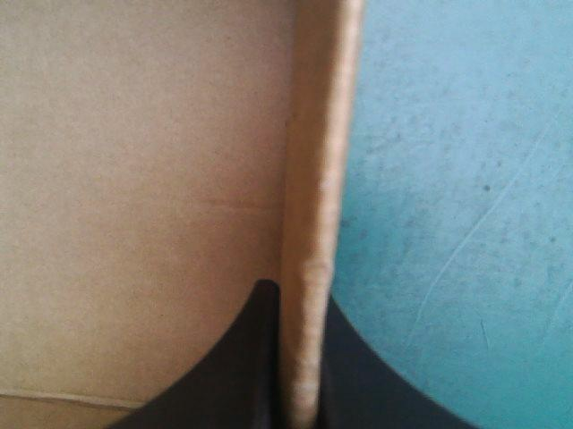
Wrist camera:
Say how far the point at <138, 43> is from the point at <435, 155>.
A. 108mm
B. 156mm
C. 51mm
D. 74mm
A.
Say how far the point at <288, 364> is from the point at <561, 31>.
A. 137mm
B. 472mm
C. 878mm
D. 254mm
A.
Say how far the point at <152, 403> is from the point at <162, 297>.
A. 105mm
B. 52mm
A.
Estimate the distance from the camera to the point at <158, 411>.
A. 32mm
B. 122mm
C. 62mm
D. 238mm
C.
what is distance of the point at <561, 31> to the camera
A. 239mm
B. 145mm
B.
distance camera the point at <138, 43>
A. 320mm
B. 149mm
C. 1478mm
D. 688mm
B.
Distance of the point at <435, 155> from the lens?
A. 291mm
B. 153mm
B.
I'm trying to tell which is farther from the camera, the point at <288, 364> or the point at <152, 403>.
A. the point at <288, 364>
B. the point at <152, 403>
A.
